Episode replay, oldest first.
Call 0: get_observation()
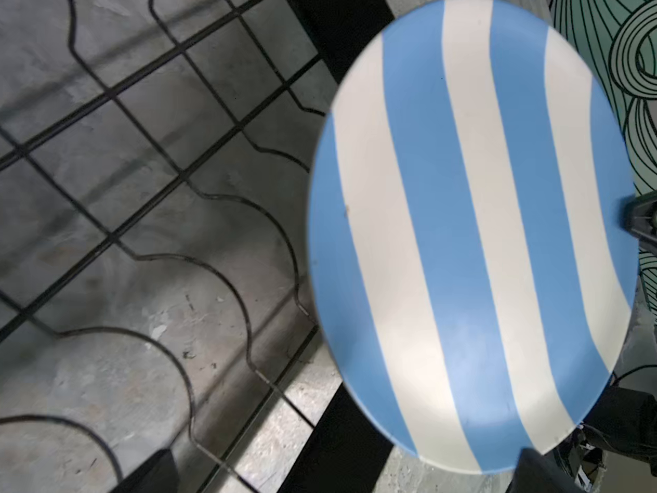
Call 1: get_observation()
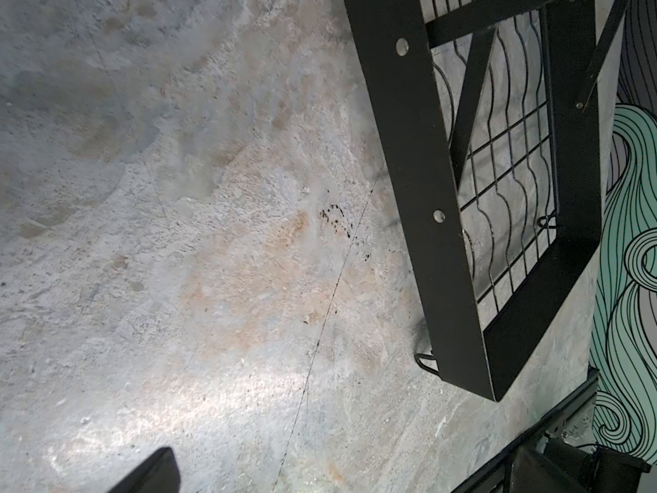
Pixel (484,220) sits 36.6 cm from the camera.
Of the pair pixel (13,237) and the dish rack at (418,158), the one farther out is the dish rack at (418,158).
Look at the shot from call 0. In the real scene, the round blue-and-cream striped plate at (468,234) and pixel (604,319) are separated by 10.9 cm, point to point.
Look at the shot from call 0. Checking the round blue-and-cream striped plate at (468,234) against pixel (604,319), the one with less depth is the round blue-and-cream striped plate at (468,234).
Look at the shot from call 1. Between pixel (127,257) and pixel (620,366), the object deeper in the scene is pixel (620,366).
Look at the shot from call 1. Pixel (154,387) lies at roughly 18.4 cm from the camera.
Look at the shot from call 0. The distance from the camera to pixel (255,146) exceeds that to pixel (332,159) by 6.0 cm.
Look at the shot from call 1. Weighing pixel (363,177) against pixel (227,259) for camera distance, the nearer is pixel (227,259).
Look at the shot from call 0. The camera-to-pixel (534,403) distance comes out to 16.8 cm.
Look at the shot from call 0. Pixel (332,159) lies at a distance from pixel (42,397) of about 13.7 cm.
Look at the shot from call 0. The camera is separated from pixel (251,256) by 18.3 cm.
